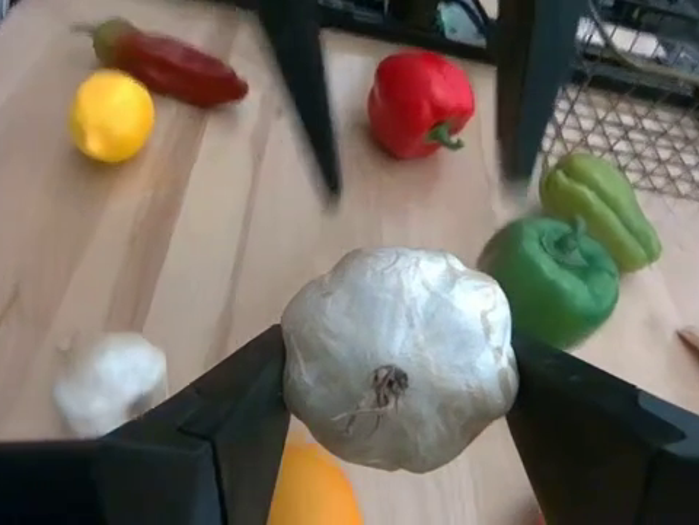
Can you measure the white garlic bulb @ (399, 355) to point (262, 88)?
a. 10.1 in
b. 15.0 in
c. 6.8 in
b
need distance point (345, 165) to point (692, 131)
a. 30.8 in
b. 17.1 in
b
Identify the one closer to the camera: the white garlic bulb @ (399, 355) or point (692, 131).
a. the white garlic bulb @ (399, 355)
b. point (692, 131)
a
